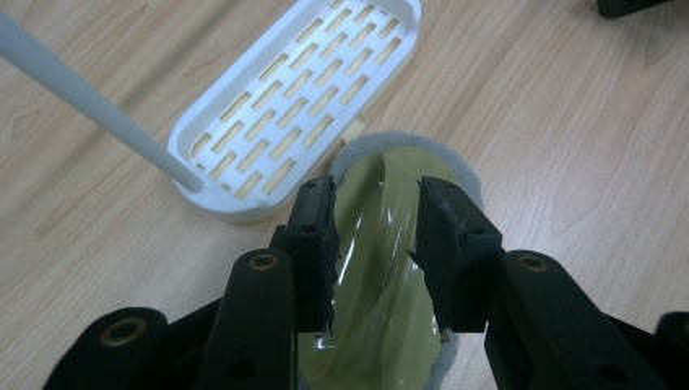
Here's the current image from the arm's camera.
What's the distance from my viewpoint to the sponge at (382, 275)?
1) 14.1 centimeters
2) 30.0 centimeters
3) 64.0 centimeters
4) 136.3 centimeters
1
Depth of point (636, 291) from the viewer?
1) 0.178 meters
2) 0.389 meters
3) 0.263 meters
1
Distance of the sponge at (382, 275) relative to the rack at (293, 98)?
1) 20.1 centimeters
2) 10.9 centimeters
2
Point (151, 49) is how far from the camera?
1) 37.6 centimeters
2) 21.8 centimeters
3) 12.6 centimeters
2
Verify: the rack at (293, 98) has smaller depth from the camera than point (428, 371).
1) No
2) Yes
1
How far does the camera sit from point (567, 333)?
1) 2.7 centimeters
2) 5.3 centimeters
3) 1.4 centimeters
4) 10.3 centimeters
2
